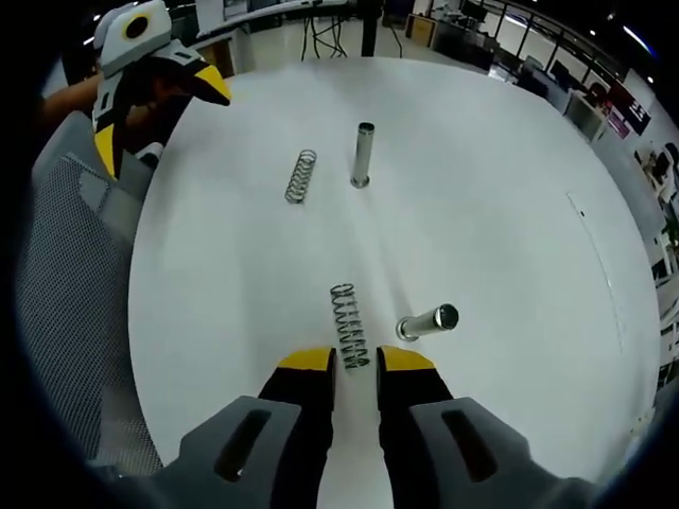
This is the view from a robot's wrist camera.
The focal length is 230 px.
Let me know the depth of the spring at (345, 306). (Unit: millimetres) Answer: ~140 mm
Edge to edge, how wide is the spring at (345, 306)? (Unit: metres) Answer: ~0.016 m
